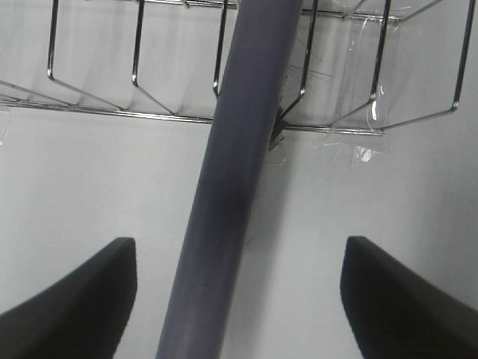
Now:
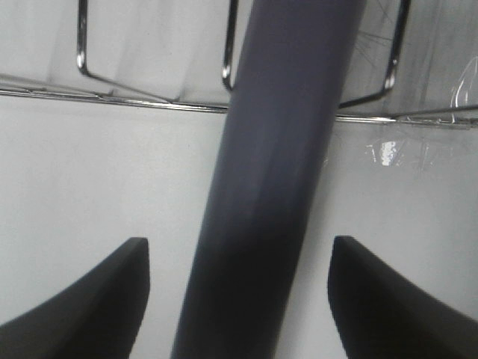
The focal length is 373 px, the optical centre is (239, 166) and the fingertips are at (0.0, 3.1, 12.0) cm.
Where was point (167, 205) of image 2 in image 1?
[167, 193]
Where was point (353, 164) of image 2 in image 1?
[304, 161]
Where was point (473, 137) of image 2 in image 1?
[385, 141]
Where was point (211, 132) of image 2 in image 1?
[201, 137]
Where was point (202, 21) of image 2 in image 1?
[196, 58]
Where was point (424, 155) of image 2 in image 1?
[353, 154]
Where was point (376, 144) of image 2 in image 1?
[319, 146]
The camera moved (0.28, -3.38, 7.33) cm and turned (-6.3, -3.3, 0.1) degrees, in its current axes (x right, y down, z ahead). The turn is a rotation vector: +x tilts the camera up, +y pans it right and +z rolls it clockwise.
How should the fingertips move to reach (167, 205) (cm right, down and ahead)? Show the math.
In image 1: (167, 193)
Lens distortion: small
Corrected for the turn = (167, 193) rotated by (6.3, 3.3, -0.1) degrees = (189, 152)
Parallax in y = 152 - 205 = -53 px
Pixels from centre = 152 - 166 = -14 px
Depth = (focal length × move down - pixels from centre × move ahead) / parallax = (373 × (-3.38) - (-14) × 7.33) / (-53) = (-1260.74 - (-102.62)) / (-53) = -1158.12 / (-53) = 21.9 cm
Right of the camera = (x - centre x) × depth / focal length = (167 - 239) × 21.9 / 373 = -4.2 cm
Down from the camera = (y - centre y) × depth / focal length = (205 - 166) × 21.9 / 373 = 2.3 cm
From the fingertips = (right, down, depth) - fingertips = (-4.2, 2.3, 21.9) - (0.0, 3.1, 12.0) = (-4.2, -0.8, 9.9) cm
If I closed now, would that point be between the fingertips? no
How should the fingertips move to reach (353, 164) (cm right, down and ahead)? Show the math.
In image 1: (304, 161)
Lens distortion: small
Corrected for the turn = (304, 161) rotated by (6.3, 3.3, -0.1) degrees = (327, 119)
Parallax in y = 119 - 164 = -45 px
Pixels from centre = 119 - 166 = -47 px
Depth = (focal length × move down - pixels from centre × move ahead) / parallax = (373 × (-3.38) - (-47) × 7.33) / (-45) = (-1260.74 - (-344.51)) / (-45) = -916.23 / (-45) = 20.4 cm
Right of the camera = (x - centre x) × depth / focal length = (353 - 239) × 20.4 / 373 = 6.2 cm
Down from the camera = (y - centre y) × depth / focal length = (164 - 166) × 20.4 / 373 = -0.1 cm
From the fingertips = (right, down, depth) - fingertips = (6.2, -0.1, 20.4) - (0.0, 3.1, 12.0) = (6.2, -3.2, 8.4) cm
If I closed now, would that point be between the fingertips? no
